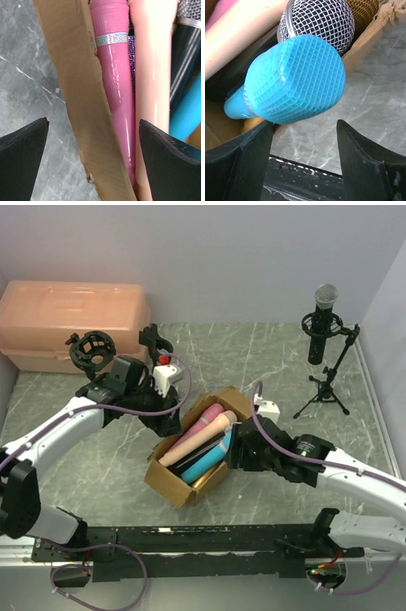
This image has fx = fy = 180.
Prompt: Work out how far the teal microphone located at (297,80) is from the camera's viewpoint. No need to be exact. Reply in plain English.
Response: In this image, the depth of the teal microphone located at (297,80) is roughly 9cm.

